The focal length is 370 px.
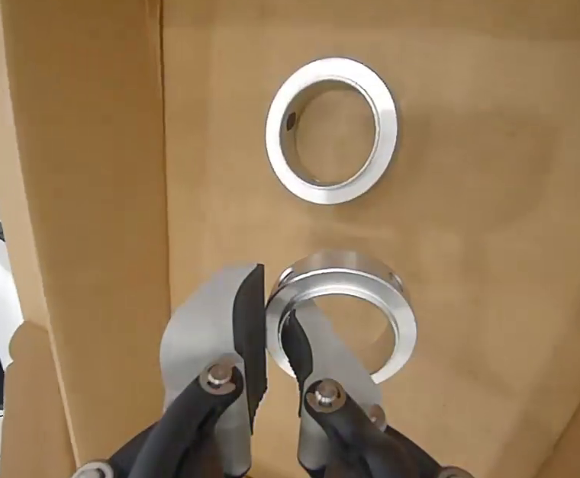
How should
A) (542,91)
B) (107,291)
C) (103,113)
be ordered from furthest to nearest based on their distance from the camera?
(107,291) > (103,113) > (542,91)

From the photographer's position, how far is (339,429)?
0.07 metres

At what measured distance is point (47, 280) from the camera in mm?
156

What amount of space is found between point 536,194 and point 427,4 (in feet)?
0.24

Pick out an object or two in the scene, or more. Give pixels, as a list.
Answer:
- silver metal ring [383,299]

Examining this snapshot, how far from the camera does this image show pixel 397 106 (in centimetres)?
14.0

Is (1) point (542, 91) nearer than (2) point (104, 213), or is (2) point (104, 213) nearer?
(1) point (542, 91)

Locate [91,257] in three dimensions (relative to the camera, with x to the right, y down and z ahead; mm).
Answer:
(-94, 8, 170)

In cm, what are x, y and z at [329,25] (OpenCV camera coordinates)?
(1.4, -7.6, 14.4)

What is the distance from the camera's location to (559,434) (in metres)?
0.14

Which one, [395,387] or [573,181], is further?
[395,387]

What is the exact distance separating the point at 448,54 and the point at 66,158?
0.483ft

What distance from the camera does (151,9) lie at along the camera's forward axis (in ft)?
0.54

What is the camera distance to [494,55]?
12.6 cm

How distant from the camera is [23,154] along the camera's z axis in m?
0.14

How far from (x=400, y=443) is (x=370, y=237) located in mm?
92

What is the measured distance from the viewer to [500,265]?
13.8 cm

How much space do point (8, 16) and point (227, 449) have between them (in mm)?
155
